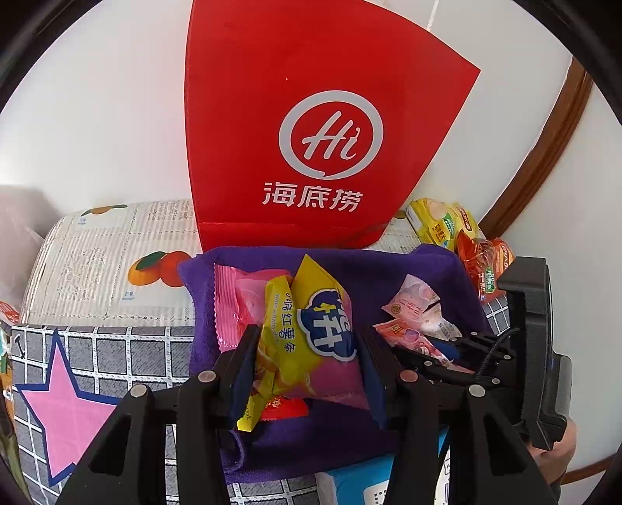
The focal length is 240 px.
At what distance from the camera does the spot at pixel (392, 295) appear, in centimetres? Approx. 28.0 cm.
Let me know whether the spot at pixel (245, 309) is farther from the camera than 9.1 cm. Yep.
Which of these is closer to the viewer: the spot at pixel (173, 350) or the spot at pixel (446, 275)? The spot at pixel (173, 350).
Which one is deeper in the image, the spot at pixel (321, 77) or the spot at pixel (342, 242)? The spot at pixel (342, 242).
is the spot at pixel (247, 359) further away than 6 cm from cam Yep.
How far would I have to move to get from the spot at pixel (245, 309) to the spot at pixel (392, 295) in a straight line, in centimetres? Approx. 20.6 cm.
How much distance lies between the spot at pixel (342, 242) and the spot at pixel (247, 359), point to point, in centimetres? Approx. 21.8 cm.
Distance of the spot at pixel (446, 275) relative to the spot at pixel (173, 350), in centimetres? Approx. 34.7 cm.
